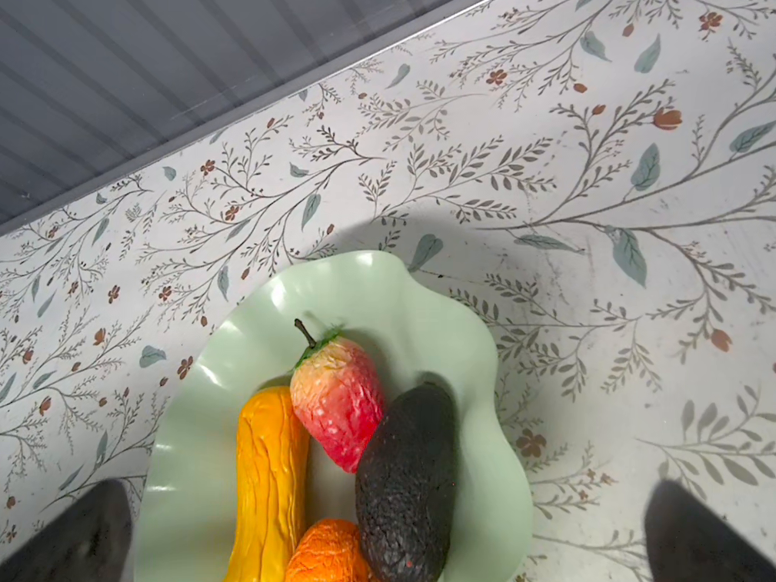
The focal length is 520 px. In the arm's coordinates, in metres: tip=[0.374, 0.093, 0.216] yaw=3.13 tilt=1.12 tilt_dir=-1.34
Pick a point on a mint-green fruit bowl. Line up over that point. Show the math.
Mint-green fruit bowl: at (189, 483)
Spot straight below the gripper: (577, 557)
Gap right in the picture ≈ -0.216 m
Gap up in the picture ≈ 0.041 m
Picture right, in the arm's axes = (cos(yaw), sin(yaw)) = (cos(3.13), sin(3.13)) = (-1.000, 0.012)
Picture up, in the arm's axes = (-sin(yaw), cos(yaw)) = (-0.012, -1.000)
Move = gap right × picture right + gap up × picture up = -0.216 × (-1.000, 0.012) + 0.041 × (-0.012, -1.000) = (0.216, -0.044) m
Target = tip + move = (0.374, 0.093) + (0.216, -0.044) = (0.590, 0.049) m
Distance to move = √(0.216² + (-0.044)²) = 0.220 m
Lined up already (within 0.02 m)? 0.220 ≥ 0.02, so no
